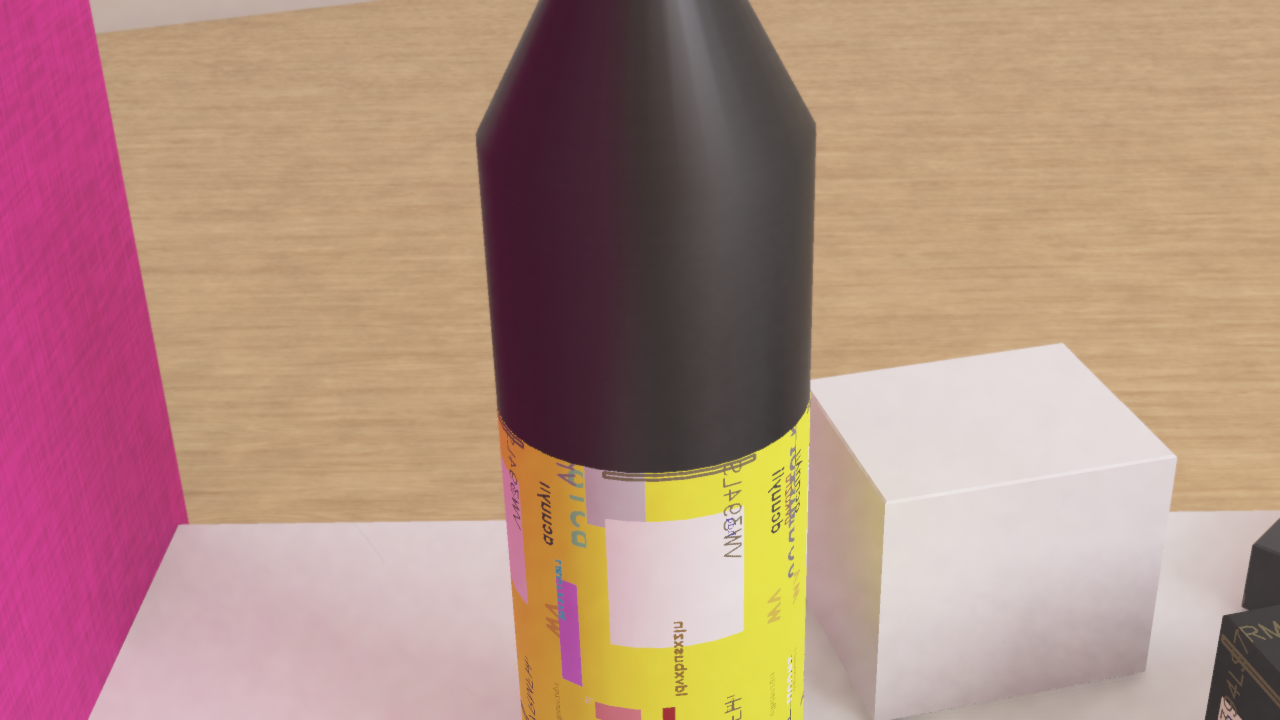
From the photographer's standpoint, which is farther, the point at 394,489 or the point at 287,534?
the point at 394,489

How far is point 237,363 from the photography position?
2.093 metres

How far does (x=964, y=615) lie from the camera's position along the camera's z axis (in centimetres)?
55.7

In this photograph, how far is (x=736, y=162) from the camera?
39.5cm

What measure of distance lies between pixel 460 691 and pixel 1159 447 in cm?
25.6

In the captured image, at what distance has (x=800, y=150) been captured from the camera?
41.0 cm

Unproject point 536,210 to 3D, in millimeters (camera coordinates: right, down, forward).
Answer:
(-25, -36, 402)

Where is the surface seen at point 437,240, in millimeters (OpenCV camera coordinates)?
(-294, -174, 2407)

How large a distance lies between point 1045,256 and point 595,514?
1.960m

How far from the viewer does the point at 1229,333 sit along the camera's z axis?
2088 mm

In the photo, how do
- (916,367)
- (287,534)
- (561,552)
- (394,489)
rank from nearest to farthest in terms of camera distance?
(561,552)
(916,367)
(287,534)
(394,489)

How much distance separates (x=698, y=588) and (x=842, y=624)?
15.8 cm

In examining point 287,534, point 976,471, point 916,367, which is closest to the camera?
point 976,471

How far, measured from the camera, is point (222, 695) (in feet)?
1.948

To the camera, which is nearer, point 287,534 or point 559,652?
point 559,652

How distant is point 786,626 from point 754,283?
0.116 m

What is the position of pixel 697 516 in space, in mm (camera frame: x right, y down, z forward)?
(15, 41, 435)

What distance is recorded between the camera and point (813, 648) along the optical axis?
60.8cm

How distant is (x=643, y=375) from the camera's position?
41.4 centimetres

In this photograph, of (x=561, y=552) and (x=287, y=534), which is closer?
(x=561, y=552)

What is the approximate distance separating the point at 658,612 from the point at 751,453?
52 mm

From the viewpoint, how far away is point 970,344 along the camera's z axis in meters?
2.082

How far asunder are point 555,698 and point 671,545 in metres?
0.071
